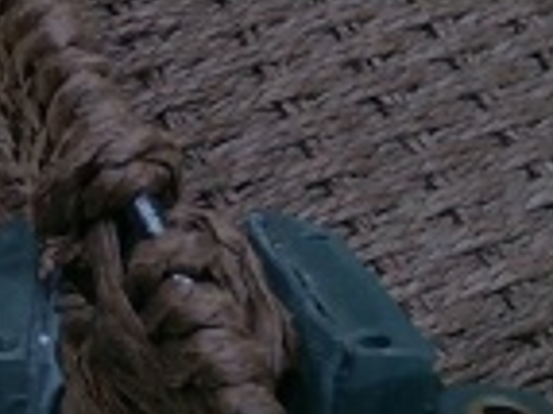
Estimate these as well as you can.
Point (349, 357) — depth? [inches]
about 3 in
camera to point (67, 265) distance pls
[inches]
about 4 in
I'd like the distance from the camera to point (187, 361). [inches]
about 3 in
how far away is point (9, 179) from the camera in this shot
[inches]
about 5 in
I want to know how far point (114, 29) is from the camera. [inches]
about 8 in
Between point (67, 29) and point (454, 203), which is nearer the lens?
point (67, 29)
